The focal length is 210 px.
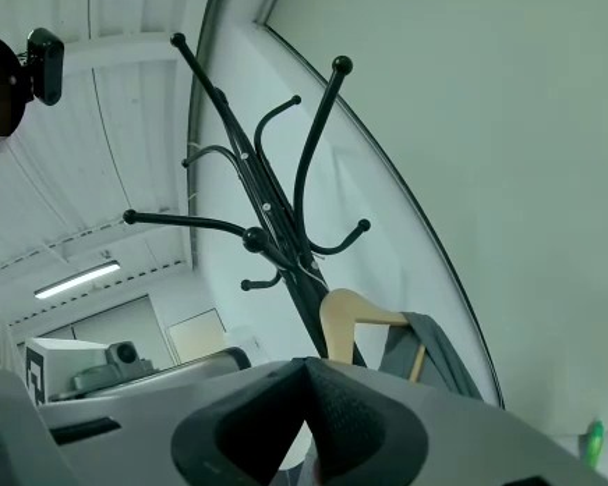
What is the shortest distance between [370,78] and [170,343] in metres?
4.221

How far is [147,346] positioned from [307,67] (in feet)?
14.559

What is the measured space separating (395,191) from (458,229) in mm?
193

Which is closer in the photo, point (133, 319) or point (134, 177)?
point (134, 177)

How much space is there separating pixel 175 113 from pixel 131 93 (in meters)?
0.339

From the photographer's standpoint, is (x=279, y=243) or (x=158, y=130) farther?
(x=158, y=130)

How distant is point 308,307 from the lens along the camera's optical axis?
26.0cm

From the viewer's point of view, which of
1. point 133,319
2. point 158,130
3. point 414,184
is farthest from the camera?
point 133,319

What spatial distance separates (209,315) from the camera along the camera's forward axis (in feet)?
11.392

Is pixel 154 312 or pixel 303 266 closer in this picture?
pixel 303 266

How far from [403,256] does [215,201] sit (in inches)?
57.60

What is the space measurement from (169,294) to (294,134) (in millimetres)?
4001

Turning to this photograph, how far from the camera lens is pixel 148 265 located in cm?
316.0

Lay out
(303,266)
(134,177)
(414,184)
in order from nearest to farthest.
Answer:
(303,266) → (414,184) → (134,177)

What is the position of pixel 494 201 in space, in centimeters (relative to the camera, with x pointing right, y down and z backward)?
(43.9, -10.1, -38.7)

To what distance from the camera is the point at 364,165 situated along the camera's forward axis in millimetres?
542

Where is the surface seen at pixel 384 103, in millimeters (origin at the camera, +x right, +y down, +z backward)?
(231, -406, -531)

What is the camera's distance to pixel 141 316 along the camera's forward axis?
319.2 centimetres

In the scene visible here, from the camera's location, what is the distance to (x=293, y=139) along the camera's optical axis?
0.639m

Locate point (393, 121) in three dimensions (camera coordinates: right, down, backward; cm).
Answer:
(25.3, -34.5, -52.9)

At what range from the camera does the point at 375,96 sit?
543mm

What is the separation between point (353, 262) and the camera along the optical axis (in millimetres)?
572

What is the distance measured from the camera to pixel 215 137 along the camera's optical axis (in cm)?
117.0
